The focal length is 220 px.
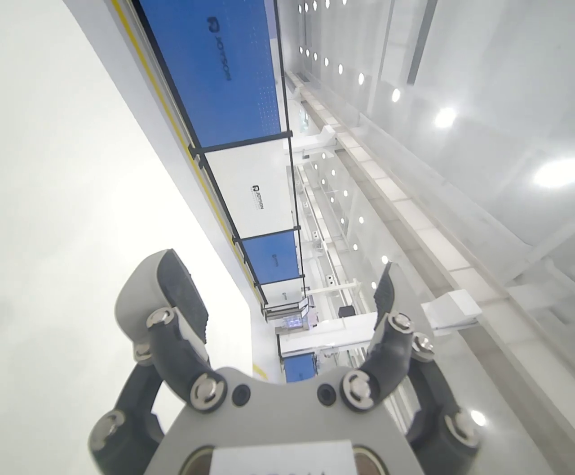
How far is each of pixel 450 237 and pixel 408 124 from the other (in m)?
1.784

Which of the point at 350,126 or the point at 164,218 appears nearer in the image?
the point at 164,218

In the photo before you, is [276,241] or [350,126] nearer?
[276,241]

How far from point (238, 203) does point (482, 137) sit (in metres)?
2.705

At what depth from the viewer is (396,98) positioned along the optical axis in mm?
3156

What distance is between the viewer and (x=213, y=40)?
3.701 feet

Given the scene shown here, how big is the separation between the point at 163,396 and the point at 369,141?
16.111 feet

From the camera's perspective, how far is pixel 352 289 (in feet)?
15.840

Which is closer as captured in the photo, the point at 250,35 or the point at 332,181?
the point at 250,35

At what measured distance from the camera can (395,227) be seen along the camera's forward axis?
3.703 metres

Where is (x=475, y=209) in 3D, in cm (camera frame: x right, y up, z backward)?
(236.5, 50.2, -247.3)

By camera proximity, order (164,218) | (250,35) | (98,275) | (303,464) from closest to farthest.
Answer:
1. (303,464)
2. (98,275)
3. (164,218)
4. (250,35)

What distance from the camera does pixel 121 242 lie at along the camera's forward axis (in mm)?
284

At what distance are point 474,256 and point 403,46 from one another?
3.041 metres

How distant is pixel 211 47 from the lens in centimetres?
115.3

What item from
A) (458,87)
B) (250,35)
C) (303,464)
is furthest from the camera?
(458,87)

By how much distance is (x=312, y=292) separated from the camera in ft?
15.407

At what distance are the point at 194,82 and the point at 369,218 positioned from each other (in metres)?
4.049

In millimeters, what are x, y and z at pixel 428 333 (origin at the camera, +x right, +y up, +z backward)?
(60, -34, -84)

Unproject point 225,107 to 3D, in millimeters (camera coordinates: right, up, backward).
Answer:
(-388, 979, -1400)

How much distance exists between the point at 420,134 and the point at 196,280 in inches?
145.72

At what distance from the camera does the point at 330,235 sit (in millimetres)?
5713

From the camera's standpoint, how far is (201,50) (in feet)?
3.803
